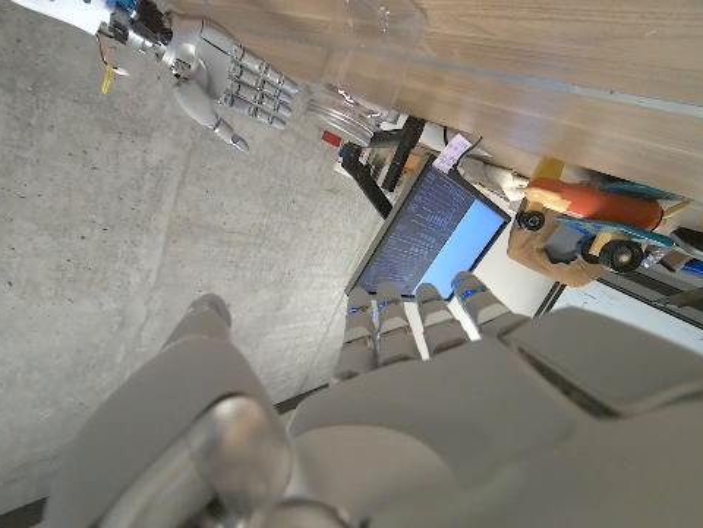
The real-world distance between the spot at (422,181) and the spot at (50,192) is approximately 91.2 centimetres.
The 3D distance between the spot at (290,352) and the spot at (341,326) comes to 44.7 centimetres.
Relative to the camera, the spot at (135,349) sits at a depth of 110.3 centimetres.
Along the viewing axis, the spot at (341,326) lies beyond the spot at (12,470) by 126.6 centimetres.
The spot at (12,470) lies at a distance from the spot at (311,219) of about 135.2 centimetres.
The image puts the spot at (290,352) at a depth of 186.8 centimetres.
